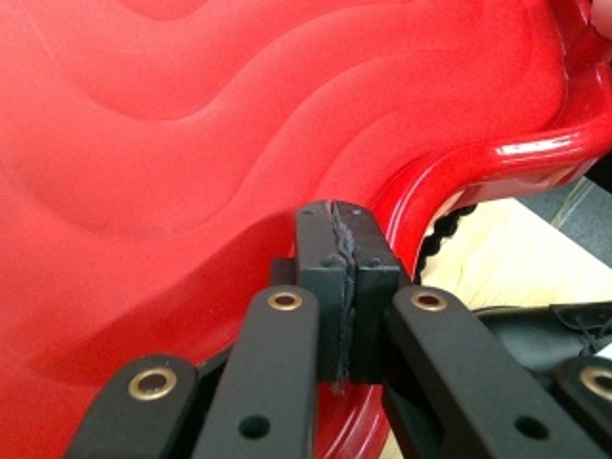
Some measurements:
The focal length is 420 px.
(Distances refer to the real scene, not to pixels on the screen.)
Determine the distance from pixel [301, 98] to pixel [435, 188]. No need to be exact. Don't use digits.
Forty-seven millimetres
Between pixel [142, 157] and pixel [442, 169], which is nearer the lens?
Pixel [142, 157]
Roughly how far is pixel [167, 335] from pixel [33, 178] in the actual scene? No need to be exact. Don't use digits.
Forty-five millimetres
